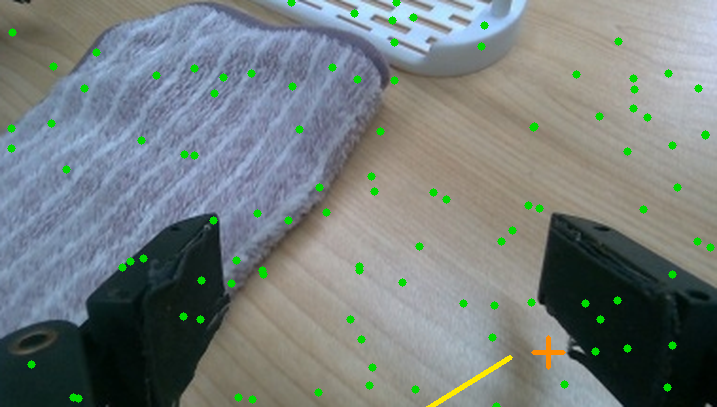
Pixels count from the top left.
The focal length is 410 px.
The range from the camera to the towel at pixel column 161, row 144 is 0.16 m.
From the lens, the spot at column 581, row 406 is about 0.11 m away.
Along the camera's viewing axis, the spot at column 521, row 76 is 0.17 m out.
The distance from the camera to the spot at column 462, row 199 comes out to 0.15 m.
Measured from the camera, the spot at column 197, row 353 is 0.08 m away.
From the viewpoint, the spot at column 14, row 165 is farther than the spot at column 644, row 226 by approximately 0.03 m.
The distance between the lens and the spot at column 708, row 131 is 0.15 m.
